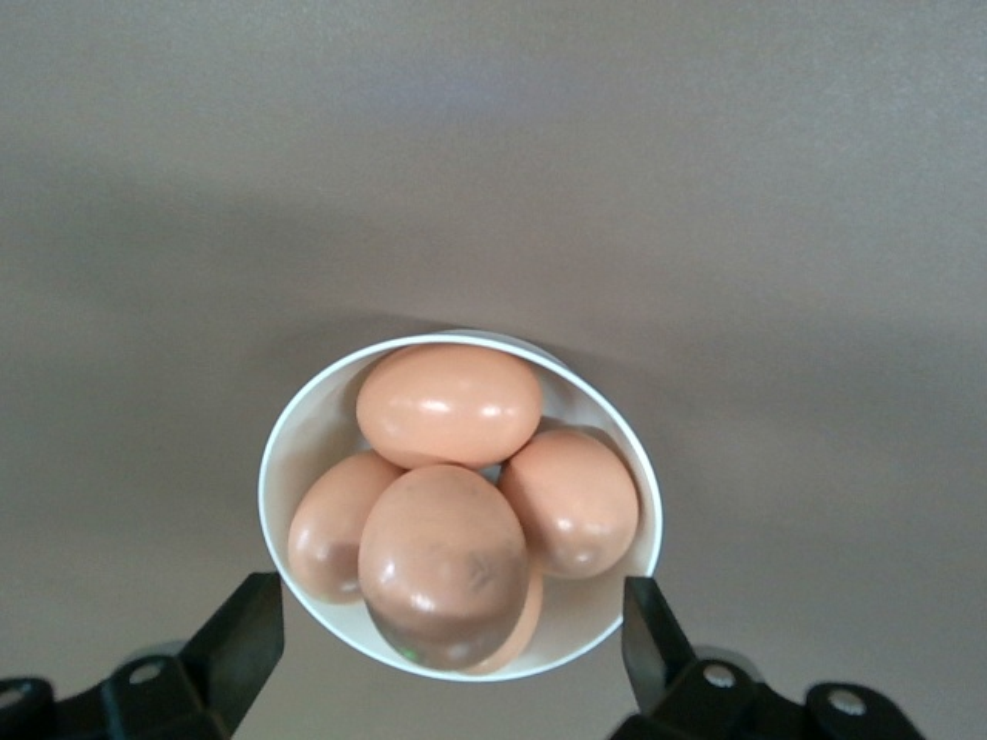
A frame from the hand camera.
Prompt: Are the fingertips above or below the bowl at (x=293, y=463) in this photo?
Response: below

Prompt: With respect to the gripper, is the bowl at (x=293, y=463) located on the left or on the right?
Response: left

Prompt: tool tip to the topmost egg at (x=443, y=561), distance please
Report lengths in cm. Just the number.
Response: 2.1

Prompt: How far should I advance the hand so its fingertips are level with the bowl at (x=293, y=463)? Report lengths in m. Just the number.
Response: 0.025

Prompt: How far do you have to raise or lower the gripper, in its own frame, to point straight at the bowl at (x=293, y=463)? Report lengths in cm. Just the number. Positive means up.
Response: 2.9

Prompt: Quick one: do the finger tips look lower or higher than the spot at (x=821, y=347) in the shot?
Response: lower

